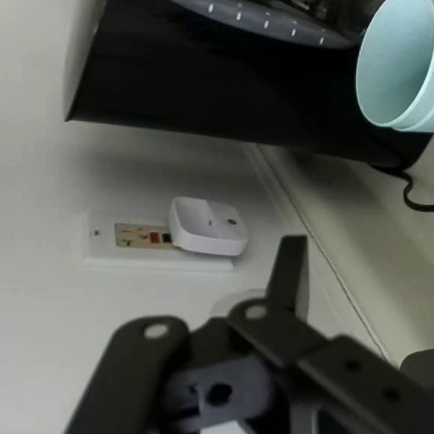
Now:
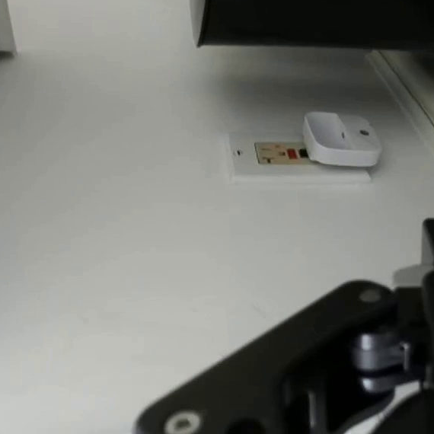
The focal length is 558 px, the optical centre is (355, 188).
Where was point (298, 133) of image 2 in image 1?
[164, 217]
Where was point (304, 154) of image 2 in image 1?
[167, 238]
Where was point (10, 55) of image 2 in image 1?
out of view
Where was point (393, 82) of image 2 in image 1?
[266, 174]
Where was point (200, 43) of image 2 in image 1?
[69, 117]
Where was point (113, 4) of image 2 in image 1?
out of view
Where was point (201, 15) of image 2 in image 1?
[74, 91]
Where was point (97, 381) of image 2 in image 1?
out of view
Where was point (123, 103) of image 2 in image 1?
out of view
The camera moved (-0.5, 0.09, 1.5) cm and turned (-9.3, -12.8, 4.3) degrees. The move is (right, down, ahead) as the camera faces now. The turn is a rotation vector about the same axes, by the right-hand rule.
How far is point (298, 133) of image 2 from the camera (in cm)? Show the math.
Same point in image 1: (164, 217)
Lens distortion: small
Without the rotation = (164, 217) rotated by (9.3, 12.8, -4.3) degrees = (294, 136)
Parallax in x = 294 - 298 = -4 px, too small to triangulate
Estimated depth ≈ 50.7 cm
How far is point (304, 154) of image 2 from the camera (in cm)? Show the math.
Same point in image 1: (167, 238)
Lens distortion: small
Without the rotation = (167, 238) rotated by (9.3, 12.8, -4.3) degrees = (299, 155)
Parallax in x = 299 - 304 = -5 px, too small to triangulate
Estimated depth ≈ 48.1 cm
